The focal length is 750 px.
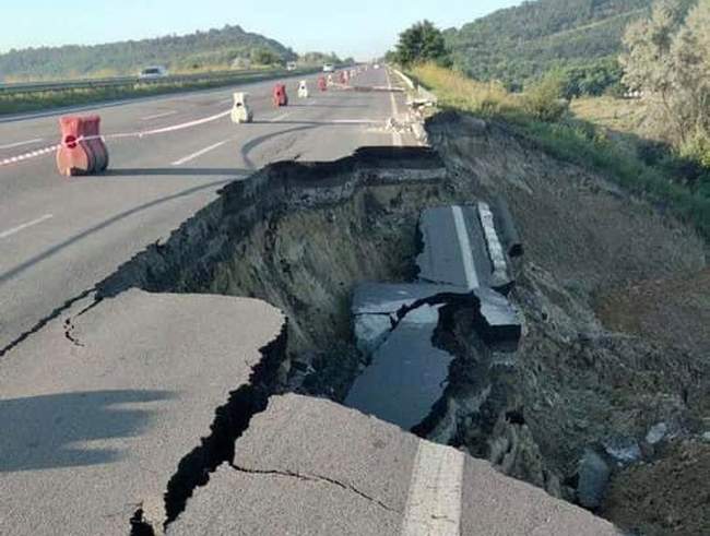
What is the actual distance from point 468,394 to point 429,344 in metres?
0.82

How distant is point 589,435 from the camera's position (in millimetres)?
7875

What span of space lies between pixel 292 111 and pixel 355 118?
353cm

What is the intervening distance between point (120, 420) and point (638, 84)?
3504 cm

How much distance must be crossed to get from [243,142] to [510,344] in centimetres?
793

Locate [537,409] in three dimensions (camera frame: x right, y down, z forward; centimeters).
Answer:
(187, 145, 770)

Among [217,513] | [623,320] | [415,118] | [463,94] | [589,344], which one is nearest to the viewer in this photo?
[217,513]

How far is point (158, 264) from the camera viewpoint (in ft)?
21.9

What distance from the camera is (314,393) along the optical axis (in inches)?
244

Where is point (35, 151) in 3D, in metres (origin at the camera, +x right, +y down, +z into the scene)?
(-5.44, -1.99, 12.81)

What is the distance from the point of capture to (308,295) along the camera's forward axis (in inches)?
320

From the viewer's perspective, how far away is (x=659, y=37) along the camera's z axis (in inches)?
1348

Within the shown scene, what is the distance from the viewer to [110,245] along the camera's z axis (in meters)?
6.85

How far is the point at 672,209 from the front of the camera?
21844 mm

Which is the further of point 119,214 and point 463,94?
point 463,94

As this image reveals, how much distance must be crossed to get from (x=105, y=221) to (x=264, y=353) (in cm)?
385

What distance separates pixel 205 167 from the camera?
425 inches

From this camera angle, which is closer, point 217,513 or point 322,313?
point 217,513

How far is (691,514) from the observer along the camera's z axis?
19.6 feet

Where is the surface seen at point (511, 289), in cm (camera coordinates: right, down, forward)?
(203, 28, 973)

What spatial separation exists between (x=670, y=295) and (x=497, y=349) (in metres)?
10.3

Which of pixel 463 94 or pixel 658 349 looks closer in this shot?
pixel 658 349

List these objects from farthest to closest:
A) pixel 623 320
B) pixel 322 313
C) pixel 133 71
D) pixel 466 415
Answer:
pixel 133 71, pixel 623 320, pixel 322 313, pixel 466 415
